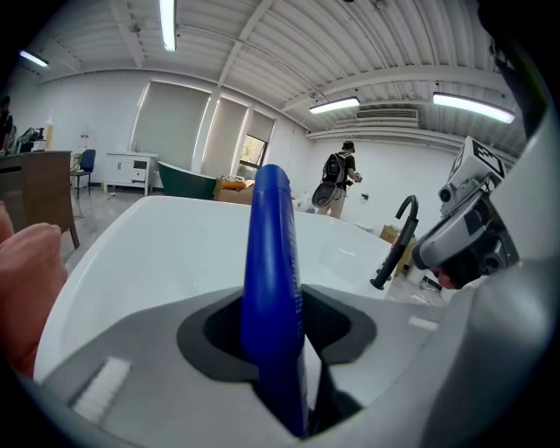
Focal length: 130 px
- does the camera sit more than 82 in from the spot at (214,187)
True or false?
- true
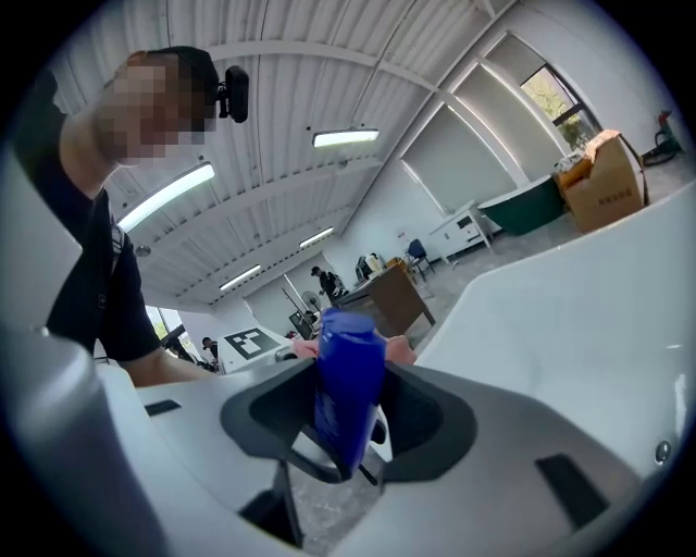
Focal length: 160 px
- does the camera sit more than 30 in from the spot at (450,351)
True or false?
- false
